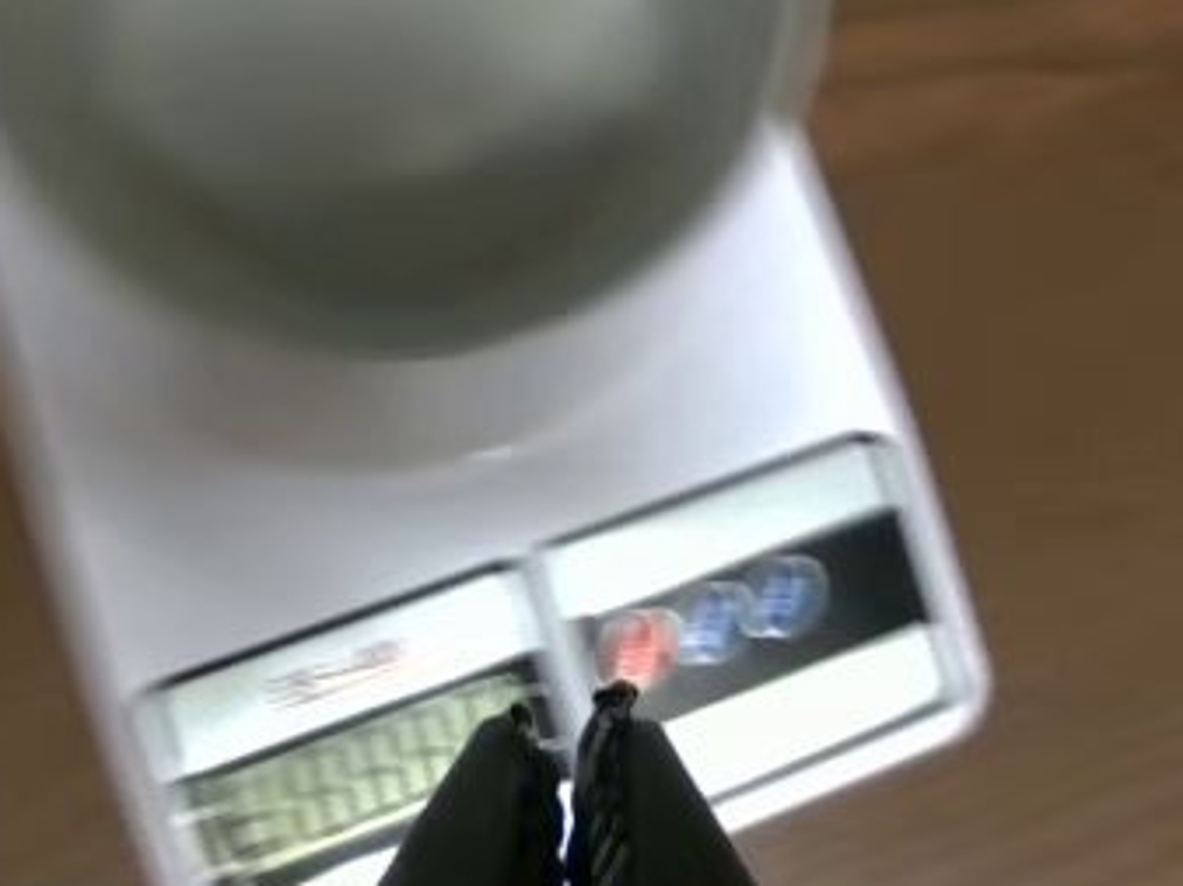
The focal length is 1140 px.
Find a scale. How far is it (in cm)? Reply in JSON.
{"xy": [376, 548], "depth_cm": 20.0}
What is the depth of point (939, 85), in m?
0.255
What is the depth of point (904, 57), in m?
0.255
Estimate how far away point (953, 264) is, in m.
0.248
